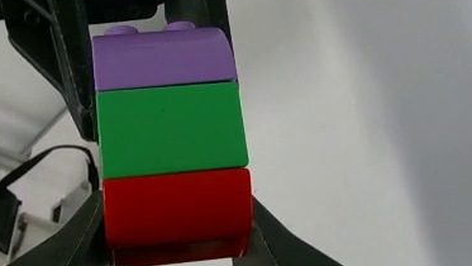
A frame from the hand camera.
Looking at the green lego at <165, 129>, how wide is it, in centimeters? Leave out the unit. 1.9
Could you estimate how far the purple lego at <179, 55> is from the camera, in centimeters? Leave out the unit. 11.5
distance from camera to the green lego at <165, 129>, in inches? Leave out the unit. 4.3
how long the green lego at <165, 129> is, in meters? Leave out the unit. 0.032
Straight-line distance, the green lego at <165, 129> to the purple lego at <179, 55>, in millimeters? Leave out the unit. 18
